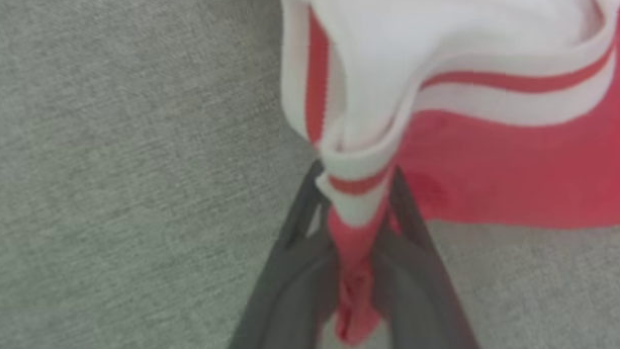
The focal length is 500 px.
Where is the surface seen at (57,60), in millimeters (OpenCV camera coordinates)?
(-65, -30, 134)

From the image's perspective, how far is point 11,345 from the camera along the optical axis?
139 millimetres

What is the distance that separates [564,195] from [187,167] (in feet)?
0.344

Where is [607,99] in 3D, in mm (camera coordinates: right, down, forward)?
(84, -21, 128)

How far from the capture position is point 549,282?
14.0 centimetres

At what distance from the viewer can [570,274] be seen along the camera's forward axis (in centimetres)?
14.0

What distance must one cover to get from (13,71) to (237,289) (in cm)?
8.1

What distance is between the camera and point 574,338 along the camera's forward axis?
143mm

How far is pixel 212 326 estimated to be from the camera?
0.139m

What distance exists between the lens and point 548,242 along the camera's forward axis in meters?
0.138

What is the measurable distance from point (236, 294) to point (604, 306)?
0.357 feet

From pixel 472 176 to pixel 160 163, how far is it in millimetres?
84

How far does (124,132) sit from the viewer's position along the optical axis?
0.135 m

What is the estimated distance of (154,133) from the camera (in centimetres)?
13.5

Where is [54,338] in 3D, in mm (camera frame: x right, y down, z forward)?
(-66, 42, 139)

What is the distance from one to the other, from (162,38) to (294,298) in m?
0.089

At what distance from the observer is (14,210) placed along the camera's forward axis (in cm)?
13.7
